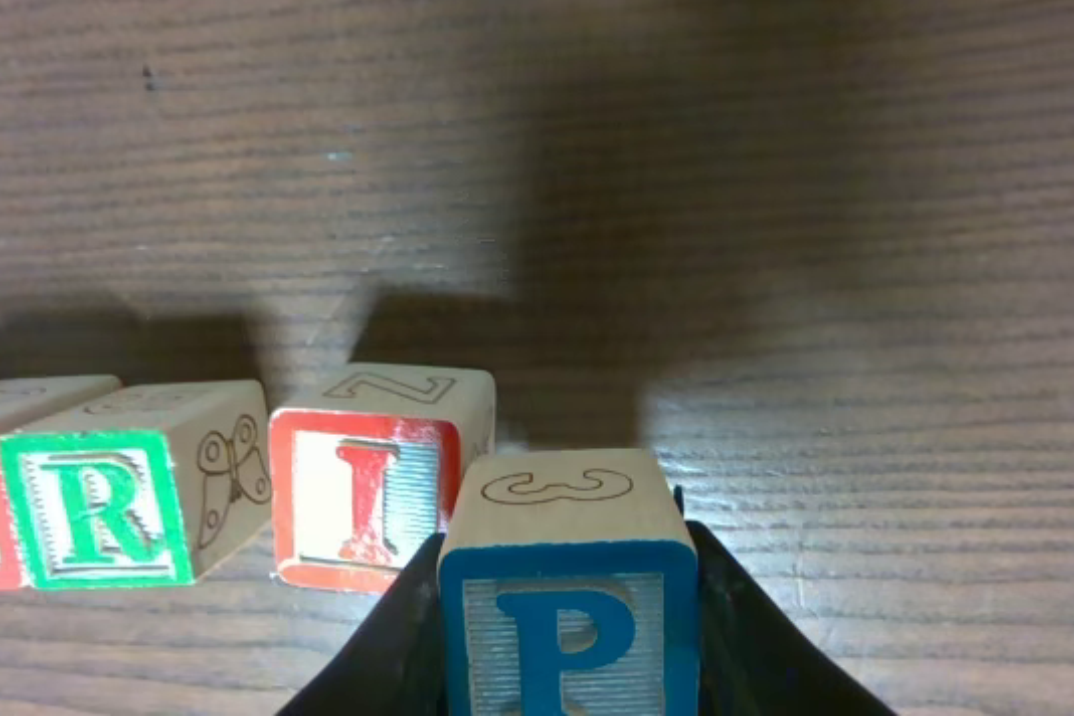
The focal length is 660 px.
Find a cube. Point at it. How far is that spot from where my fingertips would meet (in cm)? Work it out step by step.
Where the fingertips would meet: pixel (553, 591), depth ≈ 9.5 cm
Cube: pixel (568, 566), depth ≈ 7.5 cm
Forward = object depth − fingertip depth = 7.5 − 9.5 = -2.0 cm
Right of the fingertips ≈ 0.2 cm
Down from the fingertips ≈ -1.0 cm
Distance = √(forward² + right² + down²) = √((-2.0)² + 0.2² + (-1.0)²) = 2.2 cm
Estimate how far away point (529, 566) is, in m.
0.075
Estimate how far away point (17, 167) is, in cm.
12.6
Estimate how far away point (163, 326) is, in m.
0.130
